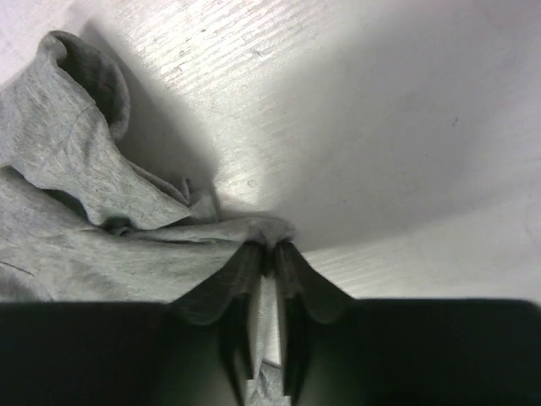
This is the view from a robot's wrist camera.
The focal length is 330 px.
Compared with point <56, 63>, is point <60, 282> farther from the camera?
Answer:
yes
Point <216, 36> and point <416, 82>: distance?
Answer:
about 6.7 cm
Work out how far point <27, 162> is from the camera's viewpoint.
Answer:
about 12.9 cm
